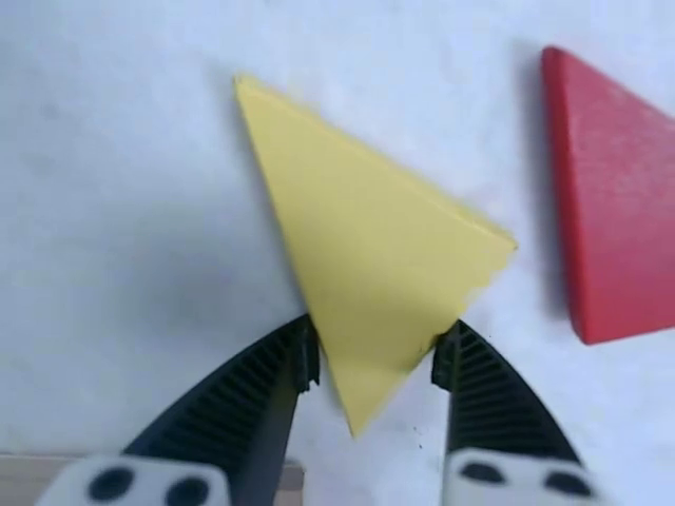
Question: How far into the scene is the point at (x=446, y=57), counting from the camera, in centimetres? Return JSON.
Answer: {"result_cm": 9.5}

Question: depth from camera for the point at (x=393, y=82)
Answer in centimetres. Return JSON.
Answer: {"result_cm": 9.8}

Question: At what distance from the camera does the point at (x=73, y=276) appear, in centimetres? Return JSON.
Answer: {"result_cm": 12.8}

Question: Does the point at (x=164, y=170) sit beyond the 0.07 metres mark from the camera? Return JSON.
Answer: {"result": true}

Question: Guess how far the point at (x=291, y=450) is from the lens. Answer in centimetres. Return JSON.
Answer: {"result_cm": 15.7}

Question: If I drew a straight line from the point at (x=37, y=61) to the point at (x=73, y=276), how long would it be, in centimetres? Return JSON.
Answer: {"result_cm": 5.5}

